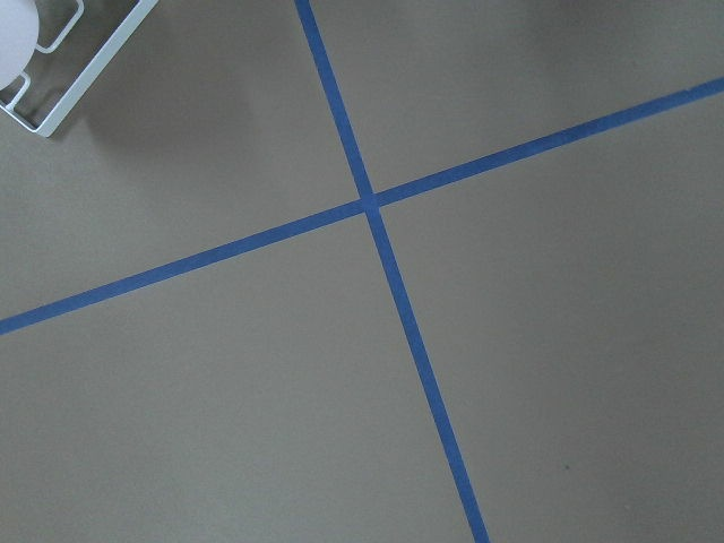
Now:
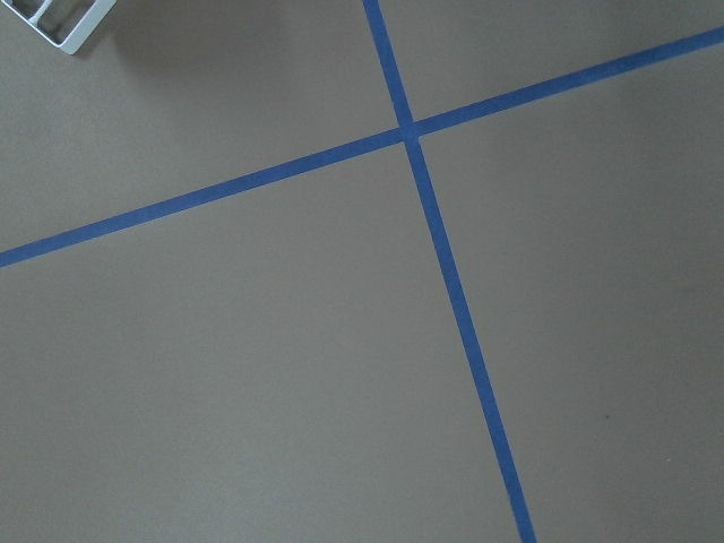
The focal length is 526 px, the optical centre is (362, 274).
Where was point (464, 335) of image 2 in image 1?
[429, 394]
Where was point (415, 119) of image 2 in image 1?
[375, 191]
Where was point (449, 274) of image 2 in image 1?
[412, 336]
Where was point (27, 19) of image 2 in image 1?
[4, 106]
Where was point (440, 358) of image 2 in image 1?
[407, 416]
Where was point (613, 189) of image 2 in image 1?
[563, 252]
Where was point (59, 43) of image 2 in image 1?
[35, 127]
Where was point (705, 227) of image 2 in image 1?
[650, 285]
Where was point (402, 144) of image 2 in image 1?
[363, 214]
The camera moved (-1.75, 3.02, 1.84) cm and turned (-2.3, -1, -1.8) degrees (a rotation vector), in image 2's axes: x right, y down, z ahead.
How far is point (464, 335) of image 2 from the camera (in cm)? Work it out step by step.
Match in image 1: (429, 394)
Lens distortion: small
With the camera's turn undone = (429, 394) rotated by (2.3, 1, 1.8) degrees = (434, 374)
Shift in y = 374 - 335 = 39 px
Pixels from centre = 374 - 274 = 100 px
Depth = (focal length · move down - pixels from centre · move ahead) / shift = (526 · 3.02 - 100 · 1.84) / 39 = (1588.52 - 184) / 39 = 1404.52 / 39 = 36.0 cm
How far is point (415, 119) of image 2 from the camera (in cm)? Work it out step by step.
Match in image 1: (375, 191)
Lens distortion: small
With the camera's turn undone = (375, 191) rotated by (2.3, 1, 1.8) degrees = (387, 170)
Shift in y = 170 - 119 = 51 px
Pixels from centre = 170 - 274 = -104 px
Depth = (focal length · move down - pixels from centre · move ahead) / shift = (526 · 3.02 - (-104) · 1.84) / 51 = (1588.52 - (-191.36)) / 51 = 1779.88 / 51 = 34.9 cm
